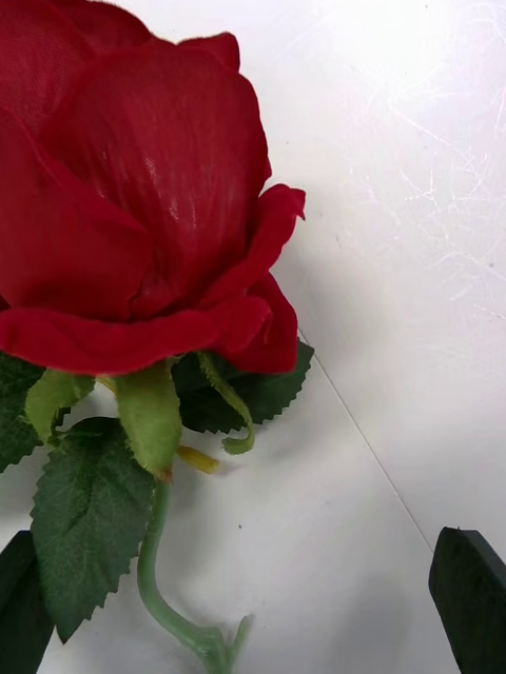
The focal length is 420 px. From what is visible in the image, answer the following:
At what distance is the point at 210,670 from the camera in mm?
108

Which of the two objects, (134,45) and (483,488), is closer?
(134,45)

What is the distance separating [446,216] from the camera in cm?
14.3

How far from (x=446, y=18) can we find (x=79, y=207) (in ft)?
0.577

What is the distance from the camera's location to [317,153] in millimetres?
141

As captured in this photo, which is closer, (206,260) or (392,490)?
(206,260)

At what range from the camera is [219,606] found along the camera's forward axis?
112mm

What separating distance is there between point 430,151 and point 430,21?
5.7 cm

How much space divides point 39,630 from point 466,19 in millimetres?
238

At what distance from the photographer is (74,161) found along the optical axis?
0.063 metres

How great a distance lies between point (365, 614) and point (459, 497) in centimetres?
4.4

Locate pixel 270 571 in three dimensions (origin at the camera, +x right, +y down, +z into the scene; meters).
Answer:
(0.006, 0.066, 0.115)

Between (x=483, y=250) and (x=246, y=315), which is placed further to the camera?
(x=483, y=250)

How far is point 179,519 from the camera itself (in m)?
0.115

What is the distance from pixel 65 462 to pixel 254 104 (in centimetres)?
8.4

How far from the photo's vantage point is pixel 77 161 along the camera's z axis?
0.063 m

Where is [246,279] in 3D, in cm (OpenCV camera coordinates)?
(-0.1, -1.1, 7.6)

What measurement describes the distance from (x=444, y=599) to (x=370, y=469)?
37 millimetres

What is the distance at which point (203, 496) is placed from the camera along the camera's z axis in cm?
11.7

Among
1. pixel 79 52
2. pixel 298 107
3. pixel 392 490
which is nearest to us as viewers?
pixel 79 52

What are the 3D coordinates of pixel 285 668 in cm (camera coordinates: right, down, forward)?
(0.9, 9.0, 11.1)

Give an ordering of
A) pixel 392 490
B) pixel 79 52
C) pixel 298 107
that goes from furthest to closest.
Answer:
pixel 298 107, pixel 392 490, pixel 79 52

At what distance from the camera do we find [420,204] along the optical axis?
0.467 ft
